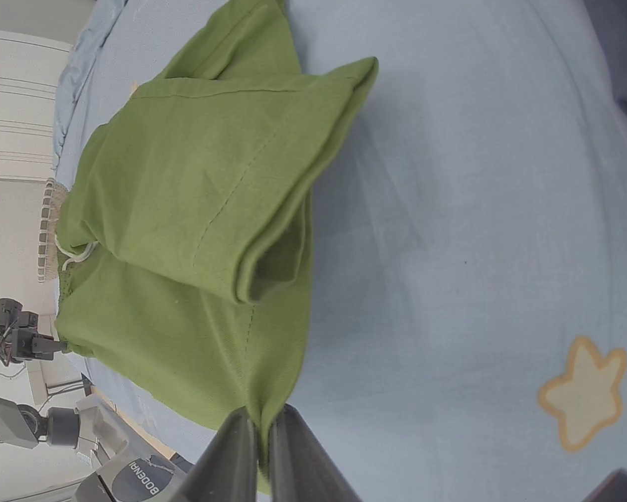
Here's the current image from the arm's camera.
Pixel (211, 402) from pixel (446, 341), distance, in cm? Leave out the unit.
11.2

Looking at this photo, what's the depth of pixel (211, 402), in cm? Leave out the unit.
11.2

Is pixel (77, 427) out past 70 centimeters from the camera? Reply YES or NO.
NO.

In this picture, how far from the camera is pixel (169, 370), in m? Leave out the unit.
0.124

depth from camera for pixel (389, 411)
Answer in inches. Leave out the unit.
3.6

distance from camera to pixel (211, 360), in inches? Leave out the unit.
4.6

